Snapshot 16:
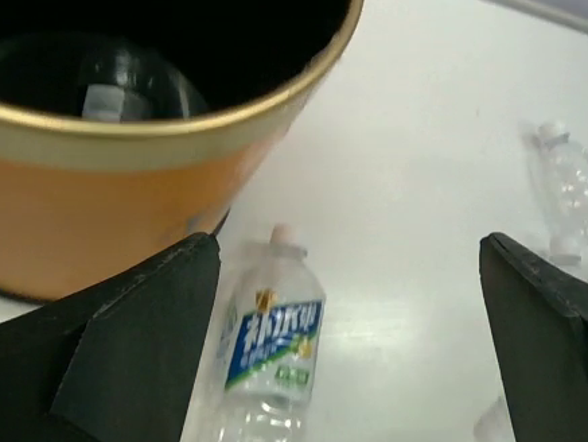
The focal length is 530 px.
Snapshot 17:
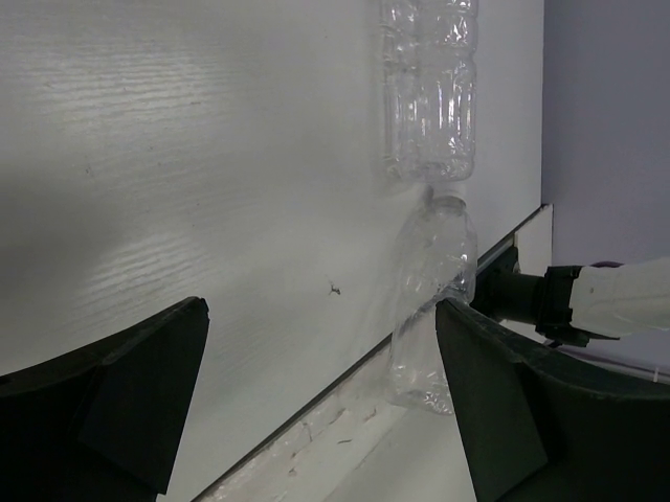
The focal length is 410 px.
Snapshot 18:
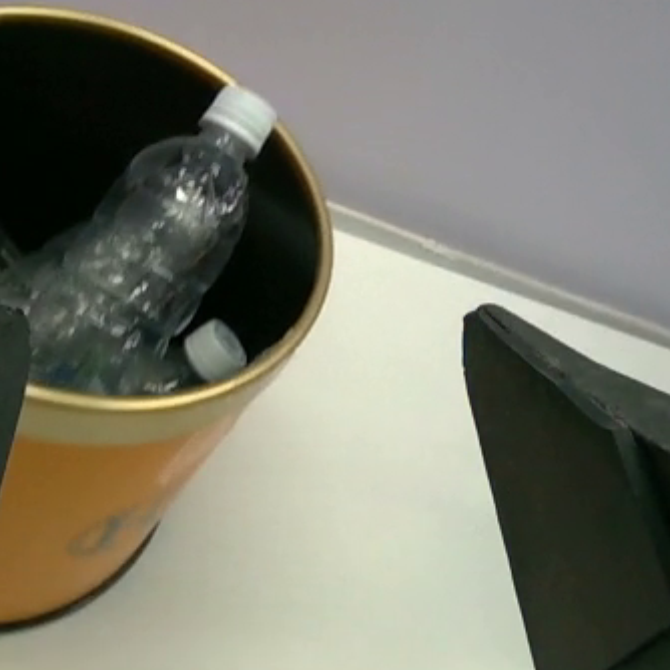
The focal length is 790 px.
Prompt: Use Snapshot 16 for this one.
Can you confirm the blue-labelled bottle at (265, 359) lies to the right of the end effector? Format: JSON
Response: {"answer": false}

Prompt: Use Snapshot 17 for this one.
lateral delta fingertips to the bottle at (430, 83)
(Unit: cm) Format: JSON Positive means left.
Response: {"left_cm": -7.8}

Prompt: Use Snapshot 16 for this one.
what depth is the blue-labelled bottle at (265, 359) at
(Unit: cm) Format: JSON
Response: {"answer_cm": 35.0}

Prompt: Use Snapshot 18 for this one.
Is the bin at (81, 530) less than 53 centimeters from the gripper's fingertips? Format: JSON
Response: {"answer": true}

